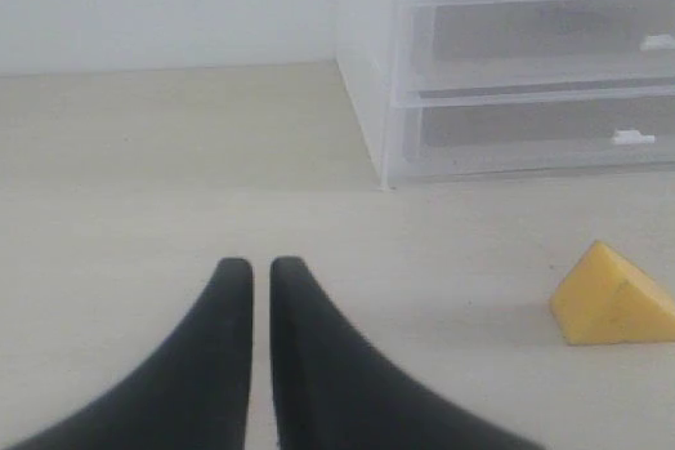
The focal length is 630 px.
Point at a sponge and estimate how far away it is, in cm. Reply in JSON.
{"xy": [615, 298], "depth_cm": 32.9}
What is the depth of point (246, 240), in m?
0.435
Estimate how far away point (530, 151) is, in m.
0.474
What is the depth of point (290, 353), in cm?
8.3
